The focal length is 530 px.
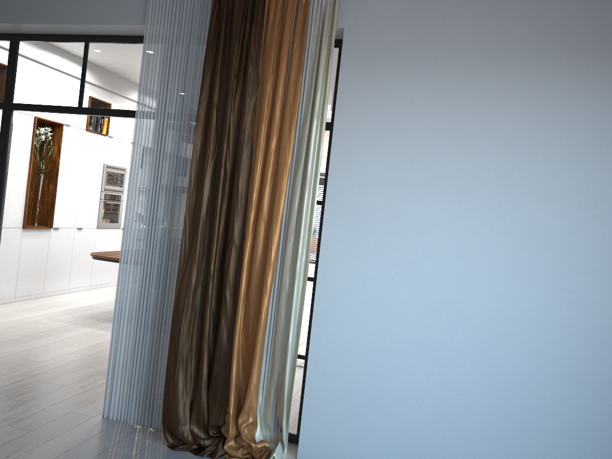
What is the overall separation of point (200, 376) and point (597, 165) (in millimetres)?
2606

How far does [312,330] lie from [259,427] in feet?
2.24

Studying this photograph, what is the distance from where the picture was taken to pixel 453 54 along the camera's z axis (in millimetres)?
3110

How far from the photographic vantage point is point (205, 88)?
337 cm

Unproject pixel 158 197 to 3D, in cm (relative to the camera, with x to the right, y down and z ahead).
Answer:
(-99, -12, 356)

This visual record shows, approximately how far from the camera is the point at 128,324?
3.58 m

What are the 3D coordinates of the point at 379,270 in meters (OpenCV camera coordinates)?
(0.44, 0.33, 3.19)

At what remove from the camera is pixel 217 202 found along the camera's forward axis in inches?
130

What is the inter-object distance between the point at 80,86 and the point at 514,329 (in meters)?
3.49

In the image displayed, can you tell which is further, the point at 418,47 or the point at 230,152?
the point at 230,152

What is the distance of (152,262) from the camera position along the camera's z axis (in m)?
3.54

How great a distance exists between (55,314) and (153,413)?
137 inches

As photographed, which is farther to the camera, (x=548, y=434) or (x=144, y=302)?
(x=144, y=302)

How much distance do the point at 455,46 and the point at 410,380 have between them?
1.98 metres

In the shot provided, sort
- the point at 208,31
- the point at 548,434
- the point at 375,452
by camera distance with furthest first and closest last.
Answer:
the point at 208,31 → the point at 375,452 → the point at 548,434

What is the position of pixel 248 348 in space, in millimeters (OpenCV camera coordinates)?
(-355, 823, 3292)

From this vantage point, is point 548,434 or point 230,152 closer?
point 548,434

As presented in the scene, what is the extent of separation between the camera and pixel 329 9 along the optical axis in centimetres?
326

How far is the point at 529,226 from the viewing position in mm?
2976

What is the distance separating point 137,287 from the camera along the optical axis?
3575 millimetres

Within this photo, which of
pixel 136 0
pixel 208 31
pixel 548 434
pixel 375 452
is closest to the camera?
pixel 548 434

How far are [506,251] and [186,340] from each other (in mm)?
1990

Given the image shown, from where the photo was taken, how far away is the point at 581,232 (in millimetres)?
2905
